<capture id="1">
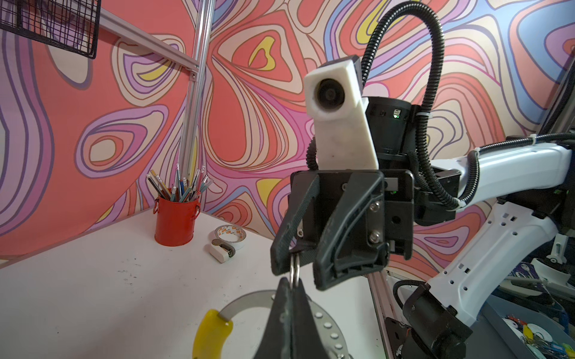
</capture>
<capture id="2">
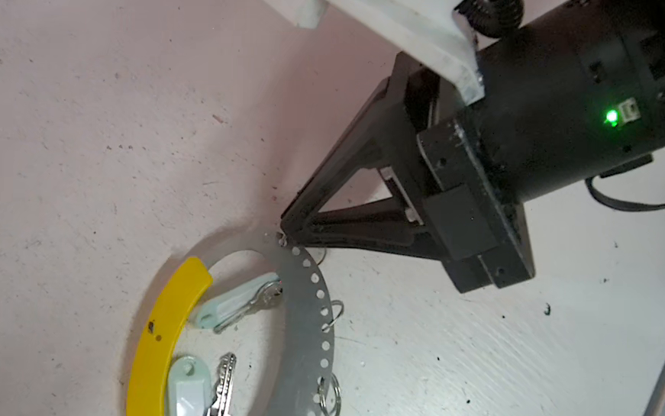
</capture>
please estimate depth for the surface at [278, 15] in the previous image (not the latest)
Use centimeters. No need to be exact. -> ~62 centimetres.
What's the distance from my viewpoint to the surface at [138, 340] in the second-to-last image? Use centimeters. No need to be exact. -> ~31 centimetres.
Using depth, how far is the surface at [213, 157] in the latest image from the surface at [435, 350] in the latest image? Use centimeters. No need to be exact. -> ~16 centimetres.
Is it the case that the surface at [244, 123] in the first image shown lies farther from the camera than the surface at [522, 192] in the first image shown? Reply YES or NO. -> YES.
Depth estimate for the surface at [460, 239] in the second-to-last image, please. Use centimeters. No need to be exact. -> ~61 centimetres.
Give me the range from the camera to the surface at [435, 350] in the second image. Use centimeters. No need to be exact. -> ~29 centimetres.
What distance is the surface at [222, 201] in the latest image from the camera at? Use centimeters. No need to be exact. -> ~28 centimetres.
